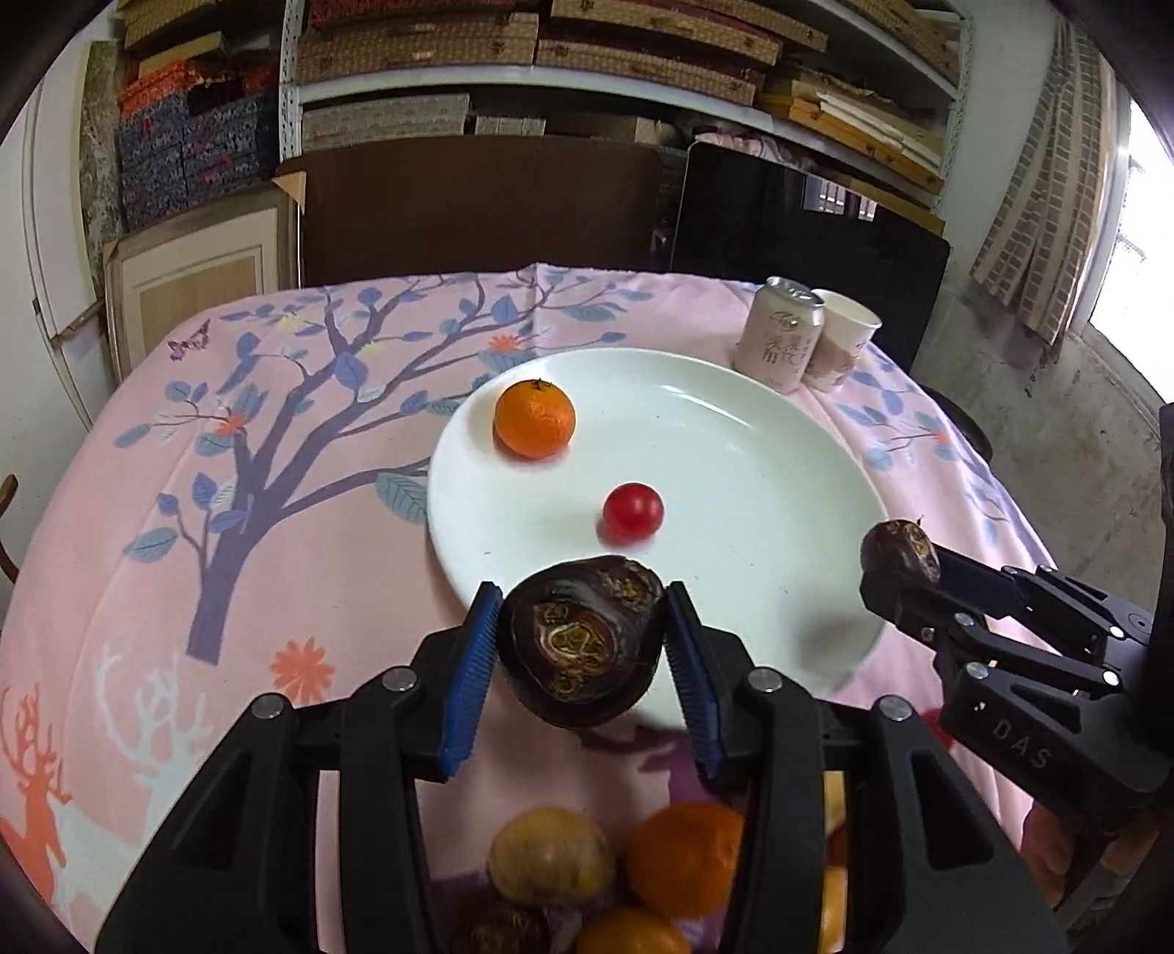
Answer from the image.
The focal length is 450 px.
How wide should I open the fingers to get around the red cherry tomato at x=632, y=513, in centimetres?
Roughly 3 centimetres.
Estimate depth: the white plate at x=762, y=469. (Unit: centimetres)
28 centimetres.
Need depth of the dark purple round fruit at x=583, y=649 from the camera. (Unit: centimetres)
That's 10 centimetres.
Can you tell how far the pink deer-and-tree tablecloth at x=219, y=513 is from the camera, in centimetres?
Somewhere near 21 centimetres.
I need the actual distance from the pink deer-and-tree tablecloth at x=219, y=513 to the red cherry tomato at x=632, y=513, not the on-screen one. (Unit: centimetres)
Somewhere around 24 centimetres.
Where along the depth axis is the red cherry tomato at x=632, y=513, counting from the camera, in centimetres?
That's 21 centimetres.
